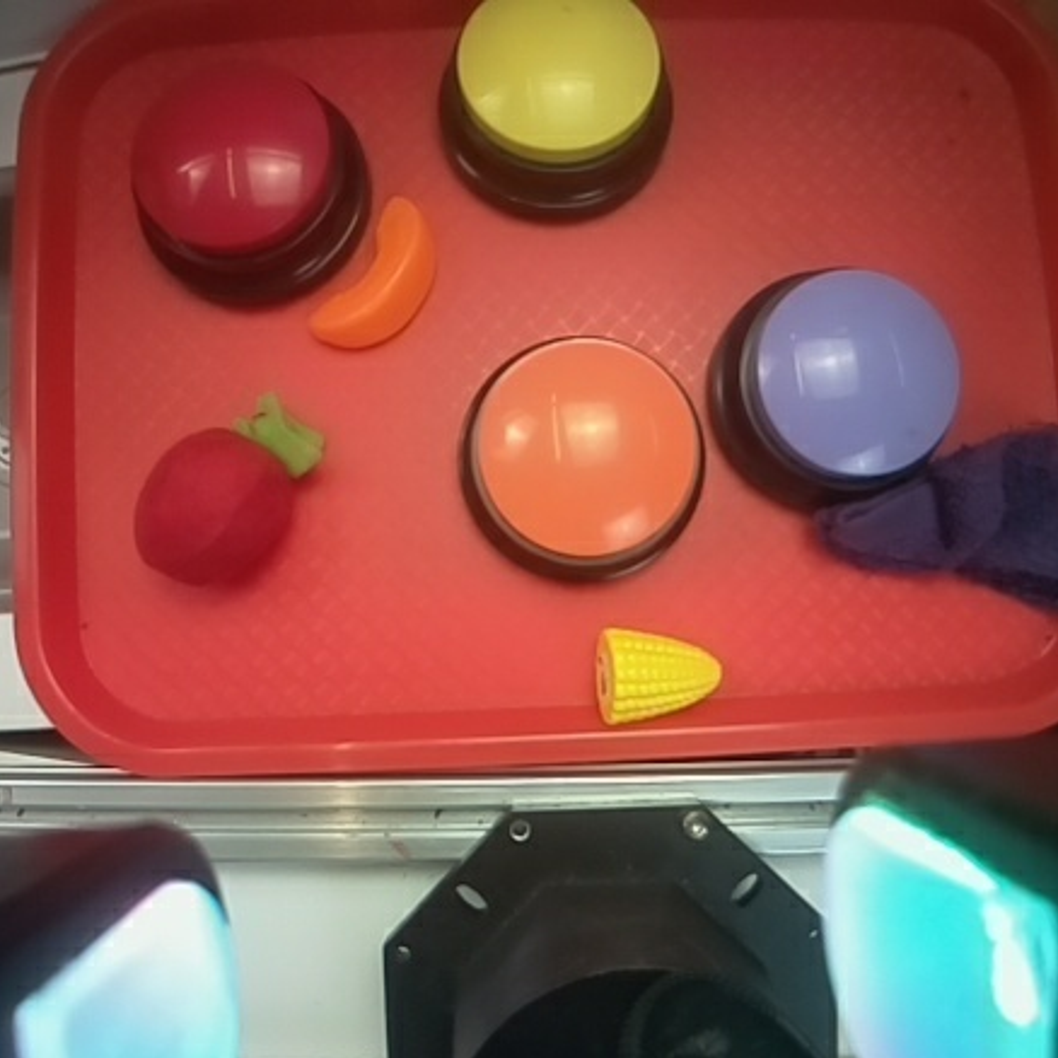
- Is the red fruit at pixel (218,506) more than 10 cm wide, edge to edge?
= no
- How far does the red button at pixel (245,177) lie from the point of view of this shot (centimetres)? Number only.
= 26.0
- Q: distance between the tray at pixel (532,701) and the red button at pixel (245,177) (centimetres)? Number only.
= 20.5
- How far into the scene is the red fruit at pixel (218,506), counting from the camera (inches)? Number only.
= 10.0
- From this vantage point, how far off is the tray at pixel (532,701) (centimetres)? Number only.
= 29.0
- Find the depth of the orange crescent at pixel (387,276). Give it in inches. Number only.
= 11.0
